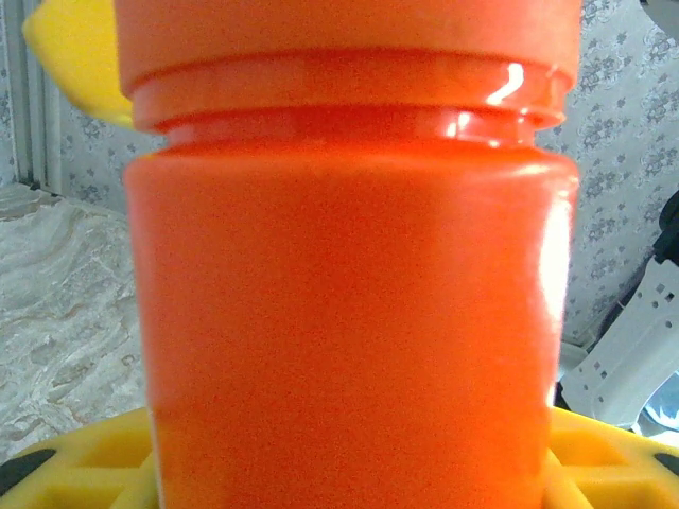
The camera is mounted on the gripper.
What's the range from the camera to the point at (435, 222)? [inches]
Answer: Roughly 1.7in.
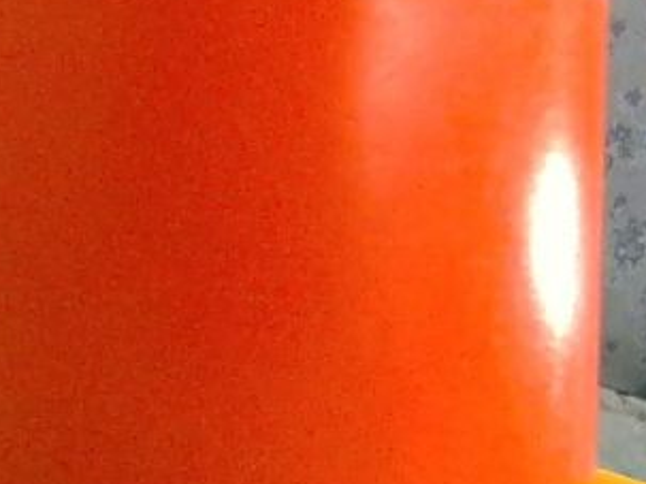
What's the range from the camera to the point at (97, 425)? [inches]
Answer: Roughly 1.8in.
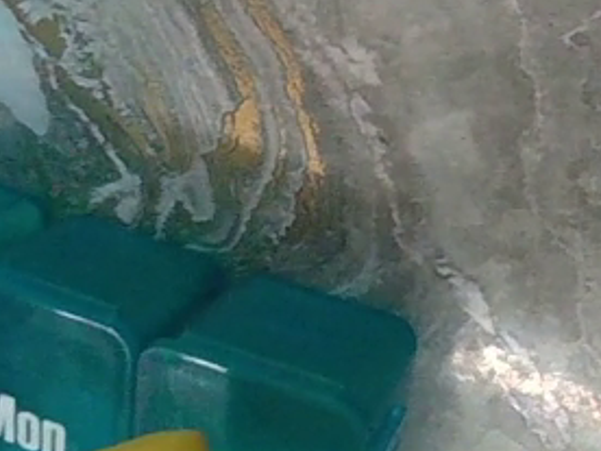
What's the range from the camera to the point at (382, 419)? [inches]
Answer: Roughly 3.9in.
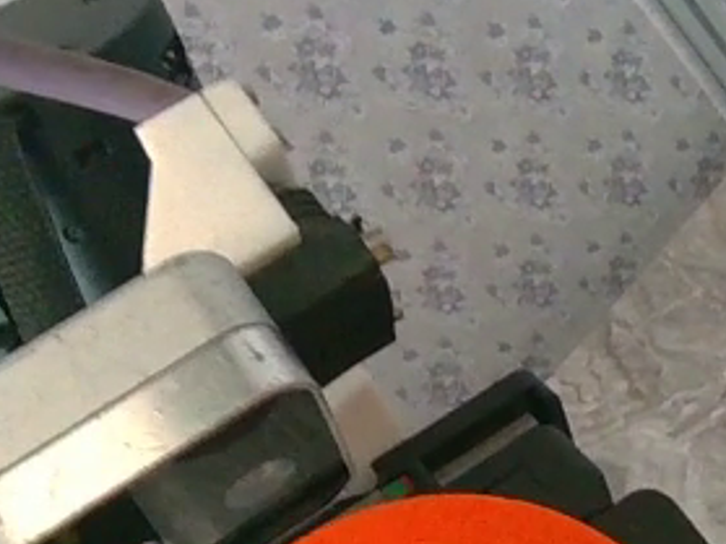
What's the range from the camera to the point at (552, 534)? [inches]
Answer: Roughly 3.5in.
